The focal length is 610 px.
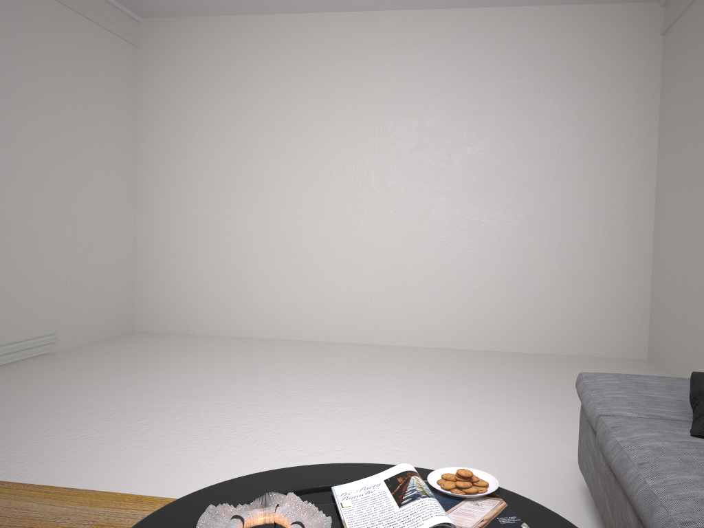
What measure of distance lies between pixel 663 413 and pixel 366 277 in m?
4.00

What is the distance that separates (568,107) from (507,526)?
5.01 meters

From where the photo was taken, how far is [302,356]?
526 cm

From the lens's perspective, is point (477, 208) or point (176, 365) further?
point (477, 208)

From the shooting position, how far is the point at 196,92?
616 cm

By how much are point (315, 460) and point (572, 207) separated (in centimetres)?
378

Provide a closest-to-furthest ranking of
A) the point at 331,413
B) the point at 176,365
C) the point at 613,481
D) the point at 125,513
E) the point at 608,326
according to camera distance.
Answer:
the point at 613,481 → the point at 125,513 → the point at 331,413 → the point at 176,365 → the point at 608,326

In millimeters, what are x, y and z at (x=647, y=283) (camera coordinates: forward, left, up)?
(5541, -2471, -172)

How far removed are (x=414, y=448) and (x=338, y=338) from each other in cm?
305

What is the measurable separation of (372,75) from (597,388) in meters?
4.29

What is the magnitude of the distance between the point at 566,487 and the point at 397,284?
3456 mm

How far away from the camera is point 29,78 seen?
15.6 ft

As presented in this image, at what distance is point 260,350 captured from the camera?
549 centimetres

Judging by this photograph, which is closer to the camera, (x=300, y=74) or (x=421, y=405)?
(x=421, y=405)

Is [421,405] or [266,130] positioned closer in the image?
[421,405]

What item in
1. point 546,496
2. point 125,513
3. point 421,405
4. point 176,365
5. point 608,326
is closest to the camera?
point 125,513

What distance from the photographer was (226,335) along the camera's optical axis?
20.4 feet

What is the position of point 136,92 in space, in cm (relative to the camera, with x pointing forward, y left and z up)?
(624, 246, 176)

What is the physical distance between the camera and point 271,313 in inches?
241

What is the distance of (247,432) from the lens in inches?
126

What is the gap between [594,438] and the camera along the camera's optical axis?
2184 mm

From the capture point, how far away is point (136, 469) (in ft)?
8.71

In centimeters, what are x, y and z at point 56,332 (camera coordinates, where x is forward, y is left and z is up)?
(517, 271, -57)
